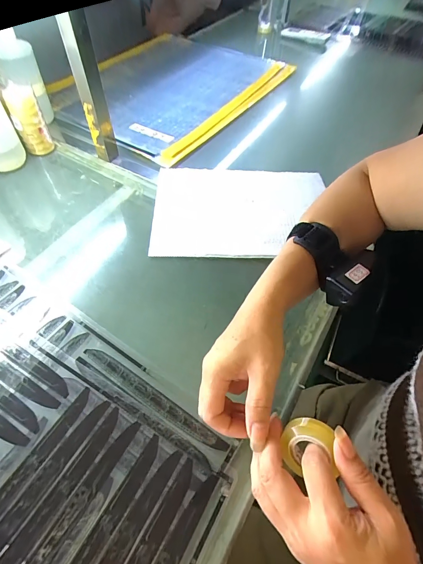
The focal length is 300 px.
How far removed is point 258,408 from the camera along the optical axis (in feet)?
0.834

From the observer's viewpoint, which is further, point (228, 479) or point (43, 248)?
point (43, 248)

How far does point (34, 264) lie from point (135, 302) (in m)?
0.168

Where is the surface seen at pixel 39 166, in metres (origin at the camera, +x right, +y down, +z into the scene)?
(-0.336, -0.227, 0.597)

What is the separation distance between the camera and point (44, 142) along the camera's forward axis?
1.872 ft

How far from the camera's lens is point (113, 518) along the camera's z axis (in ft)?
0.925

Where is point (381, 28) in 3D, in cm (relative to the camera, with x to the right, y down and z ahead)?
(76.0, -113.7, 136.6)

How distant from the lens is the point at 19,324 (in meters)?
0.389

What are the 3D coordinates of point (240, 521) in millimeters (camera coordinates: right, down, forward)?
(28, 228, 291)

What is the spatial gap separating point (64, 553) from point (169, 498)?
3.80 inches

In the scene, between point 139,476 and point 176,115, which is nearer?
point 139,476

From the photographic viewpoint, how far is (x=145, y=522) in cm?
28.1

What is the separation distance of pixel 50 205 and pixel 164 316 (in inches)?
17.39

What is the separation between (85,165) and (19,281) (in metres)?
0.267

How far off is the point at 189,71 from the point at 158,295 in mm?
719

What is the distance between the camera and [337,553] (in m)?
0.197

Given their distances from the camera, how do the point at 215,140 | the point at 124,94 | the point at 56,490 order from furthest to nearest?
the point at 124,94, the point at 215,140, the point at 56,490

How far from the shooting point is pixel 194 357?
1.229 feet

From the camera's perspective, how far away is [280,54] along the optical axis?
4.090ft

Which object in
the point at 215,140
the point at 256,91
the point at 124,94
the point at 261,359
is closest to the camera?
the point at 261,359

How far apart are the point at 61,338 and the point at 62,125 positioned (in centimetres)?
51.7

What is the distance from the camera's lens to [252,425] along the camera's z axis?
25.5 centimetres

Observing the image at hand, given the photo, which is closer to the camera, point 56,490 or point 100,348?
point 56,490
